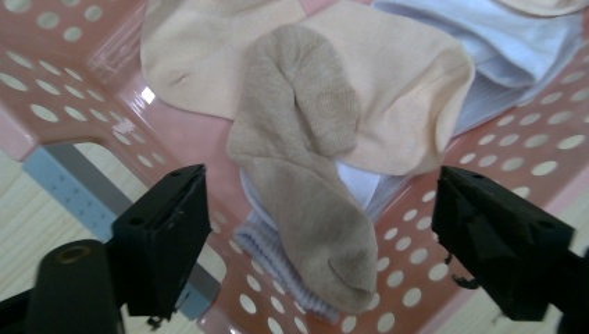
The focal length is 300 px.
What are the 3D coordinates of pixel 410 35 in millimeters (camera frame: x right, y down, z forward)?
(59, -68, 154)

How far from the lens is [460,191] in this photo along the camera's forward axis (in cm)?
8.5

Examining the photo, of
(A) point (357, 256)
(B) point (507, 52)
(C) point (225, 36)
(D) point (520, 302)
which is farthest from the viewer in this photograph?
(C) point (225, 36)

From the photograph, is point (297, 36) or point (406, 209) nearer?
point (297, 36)

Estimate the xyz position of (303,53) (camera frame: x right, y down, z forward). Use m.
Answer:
(0.005, -0.058, 0.155)

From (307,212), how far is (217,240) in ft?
0.150

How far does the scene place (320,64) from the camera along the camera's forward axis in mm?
155

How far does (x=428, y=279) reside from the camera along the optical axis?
125mm

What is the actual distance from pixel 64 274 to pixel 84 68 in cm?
15.3

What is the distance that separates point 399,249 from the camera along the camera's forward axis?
0.153 metres

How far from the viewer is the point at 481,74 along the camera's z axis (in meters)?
0.166

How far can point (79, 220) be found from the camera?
10.1 centimetres

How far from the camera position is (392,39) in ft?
0.512

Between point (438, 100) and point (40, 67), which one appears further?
point (438, 100)

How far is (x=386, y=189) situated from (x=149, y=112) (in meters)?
0.147

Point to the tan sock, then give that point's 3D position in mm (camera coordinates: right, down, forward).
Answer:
[306, 188], at (5, 9, 133)

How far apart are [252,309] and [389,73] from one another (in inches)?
5.16

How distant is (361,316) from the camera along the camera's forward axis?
0.451ft
